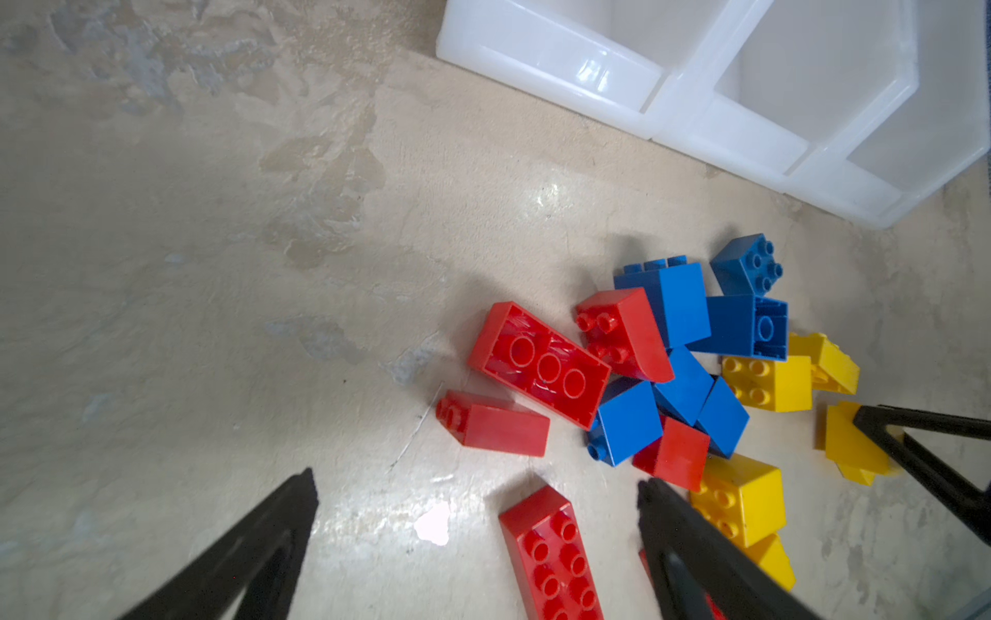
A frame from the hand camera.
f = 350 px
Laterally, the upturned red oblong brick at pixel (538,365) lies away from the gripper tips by 28 mm right.
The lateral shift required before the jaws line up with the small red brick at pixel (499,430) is 9 mm right.
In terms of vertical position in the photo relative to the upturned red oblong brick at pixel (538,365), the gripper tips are further down.
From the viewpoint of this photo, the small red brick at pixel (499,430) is 139 mm away.
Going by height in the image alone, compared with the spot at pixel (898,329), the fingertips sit lower.
